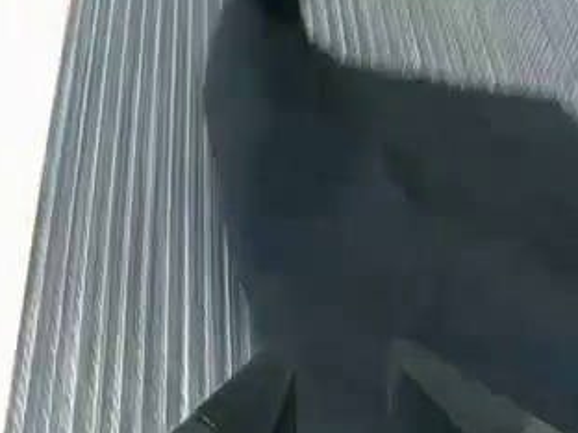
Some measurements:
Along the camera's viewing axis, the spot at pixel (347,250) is 21.9 centimetres out.
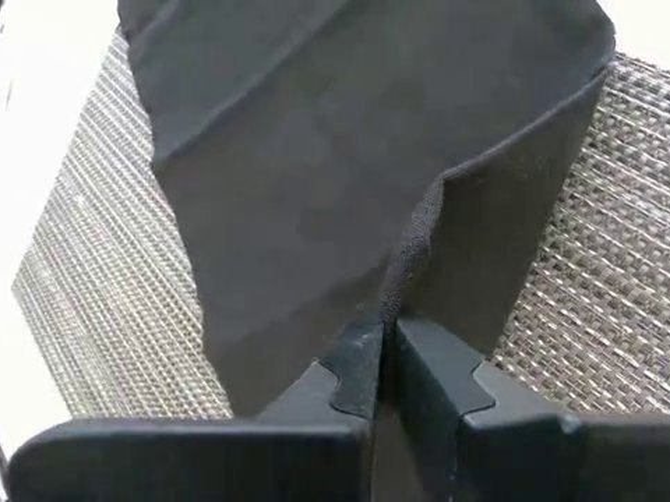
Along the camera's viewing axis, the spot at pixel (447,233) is 15.2 centimetres out.
